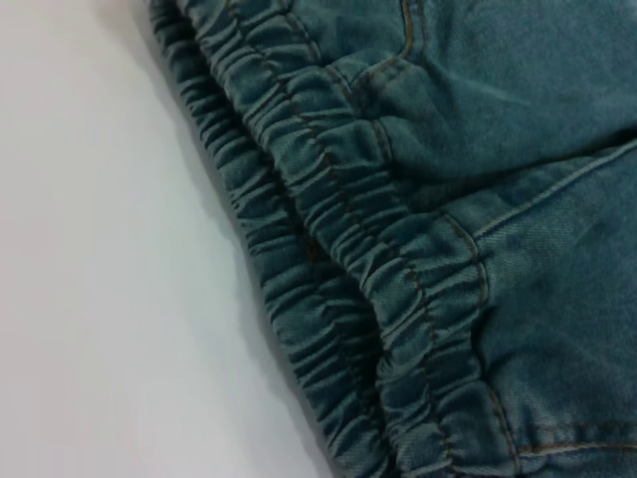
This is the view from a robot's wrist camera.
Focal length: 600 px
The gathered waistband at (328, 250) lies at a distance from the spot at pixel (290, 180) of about 26 mm.
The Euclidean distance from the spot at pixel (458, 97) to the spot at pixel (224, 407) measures 145 mm.
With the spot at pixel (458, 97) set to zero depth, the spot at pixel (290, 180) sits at -37 mm.
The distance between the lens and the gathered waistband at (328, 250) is 199 mm.
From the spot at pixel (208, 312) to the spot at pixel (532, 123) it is 149 mm.
